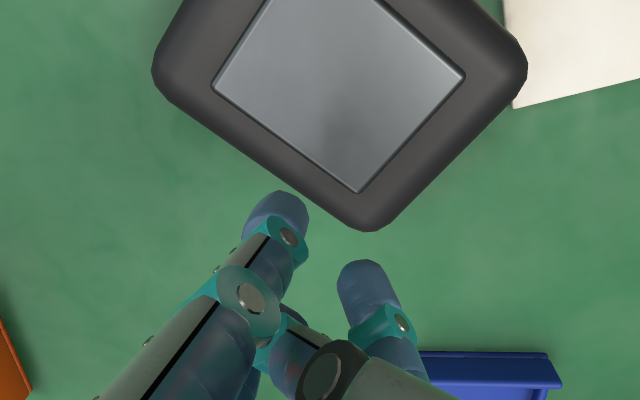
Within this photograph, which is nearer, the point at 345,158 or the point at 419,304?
the point at 345,158

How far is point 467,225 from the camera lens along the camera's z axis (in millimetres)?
255

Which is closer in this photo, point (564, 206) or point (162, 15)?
point (162, 15)

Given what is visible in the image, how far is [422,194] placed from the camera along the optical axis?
0.25 meters

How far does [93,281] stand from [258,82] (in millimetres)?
198

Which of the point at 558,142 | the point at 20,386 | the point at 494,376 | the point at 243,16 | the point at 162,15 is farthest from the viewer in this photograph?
the point at 20,386

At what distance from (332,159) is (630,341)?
0.824 ft

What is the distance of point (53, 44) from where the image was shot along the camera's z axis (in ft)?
0.72

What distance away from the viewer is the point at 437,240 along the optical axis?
260 millimetres

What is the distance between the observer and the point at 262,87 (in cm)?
15.8

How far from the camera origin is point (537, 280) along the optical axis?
0.886 ft

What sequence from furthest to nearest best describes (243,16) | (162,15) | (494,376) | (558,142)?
(494,376) → (558,142) → (162,15) → (243,16)

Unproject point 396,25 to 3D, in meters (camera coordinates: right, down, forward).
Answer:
(0.025, -0.057, 0.147)

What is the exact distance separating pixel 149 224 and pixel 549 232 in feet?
0.75

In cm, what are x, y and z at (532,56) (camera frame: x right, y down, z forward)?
(9.8, -6.6, 20.9)

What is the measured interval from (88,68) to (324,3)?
14.0cm

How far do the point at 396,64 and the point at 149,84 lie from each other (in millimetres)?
133

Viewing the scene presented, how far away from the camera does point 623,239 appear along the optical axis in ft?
0.84

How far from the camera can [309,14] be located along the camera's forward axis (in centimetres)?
14.6

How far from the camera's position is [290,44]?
0.15m

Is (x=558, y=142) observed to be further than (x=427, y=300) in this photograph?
No

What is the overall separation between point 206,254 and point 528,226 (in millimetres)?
187

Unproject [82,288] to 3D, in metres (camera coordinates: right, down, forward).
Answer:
(-0.151, 0.056, 0.287)
